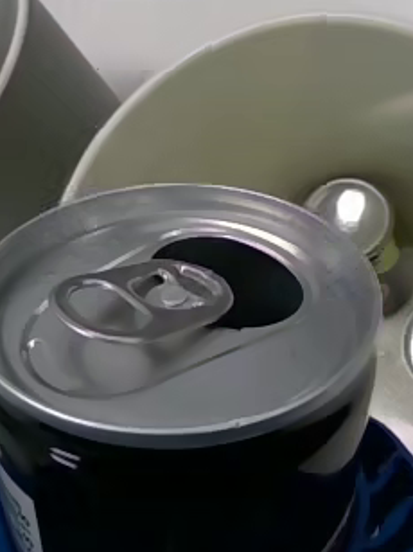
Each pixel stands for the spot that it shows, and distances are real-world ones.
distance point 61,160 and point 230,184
4.7 inches

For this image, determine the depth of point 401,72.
11.6 inches

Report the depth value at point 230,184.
15.0 inches

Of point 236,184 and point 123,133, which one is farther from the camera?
point 236,184

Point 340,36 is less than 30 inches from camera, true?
yep

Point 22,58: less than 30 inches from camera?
yep

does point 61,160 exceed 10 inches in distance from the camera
yep

